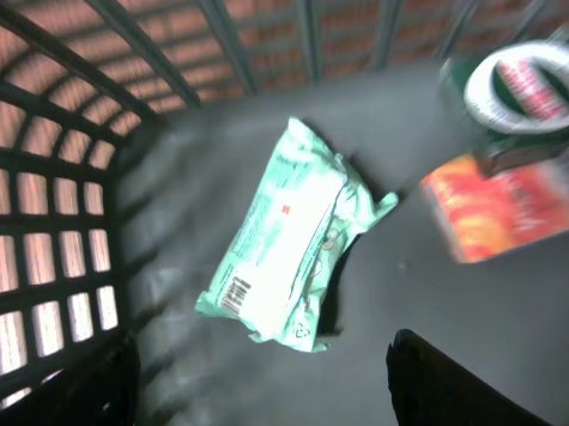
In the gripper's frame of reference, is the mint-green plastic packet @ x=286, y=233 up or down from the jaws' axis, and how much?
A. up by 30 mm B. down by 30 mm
B. down by 30 mm
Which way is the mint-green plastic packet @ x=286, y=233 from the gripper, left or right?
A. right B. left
A. right
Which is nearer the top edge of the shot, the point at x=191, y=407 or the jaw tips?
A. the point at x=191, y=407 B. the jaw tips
B. the jaw tips
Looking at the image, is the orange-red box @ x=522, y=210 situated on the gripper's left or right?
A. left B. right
B. right
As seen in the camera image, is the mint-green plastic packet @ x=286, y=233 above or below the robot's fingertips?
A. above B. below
A. above
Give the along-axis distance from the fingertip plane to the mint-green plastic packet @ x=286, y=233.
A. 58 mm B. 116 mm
B. 116 mm
